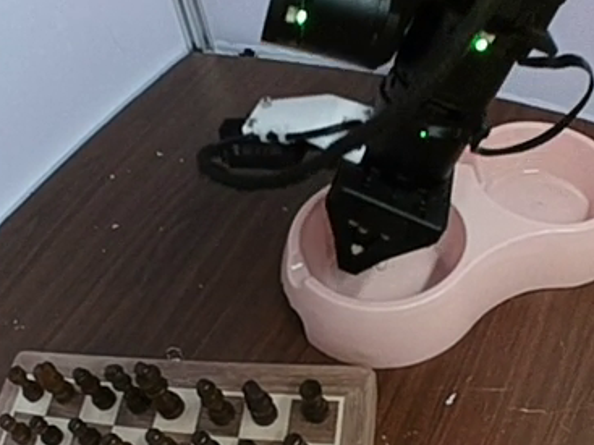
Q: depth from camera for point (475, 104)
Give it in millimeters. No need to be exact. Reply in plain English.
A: Along the camera's viewing axis, point (475, 104) is 261 mm out.
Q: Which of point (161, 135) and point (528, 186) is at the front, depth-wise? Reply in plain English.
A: In the comparison between point (161, 135) and point (528, 186), the closer to the camera is point (528, 186).
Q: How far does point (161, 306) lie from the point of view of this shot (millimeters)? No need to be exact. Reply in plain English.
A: Measured from the camera, point (161, 306) is 441 mm away.
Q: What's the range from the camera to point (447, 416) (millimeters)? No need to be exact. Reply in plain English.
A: In camera coordinates, point (447, 416) has a depth of 333 mm.
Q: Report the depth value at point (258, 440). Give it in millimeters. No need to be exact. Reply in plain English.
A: Point (258, 440) has a depth from the camera of 318 mm.
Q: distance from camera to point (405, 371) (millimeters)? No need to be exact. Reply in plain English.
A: Point (405, 371) is at a depth of 363 mm.
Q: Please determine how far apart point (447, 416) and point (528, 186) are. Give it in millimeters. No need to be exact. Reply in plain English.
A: The real-world distance between point (447, 416) and point (528, 186) is approximately 229 mm.
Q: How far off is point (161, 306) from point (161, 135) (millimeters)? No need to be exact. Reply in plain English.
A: A string stretched from point (161, 135) to point (161, 306) would measure 261 mm.
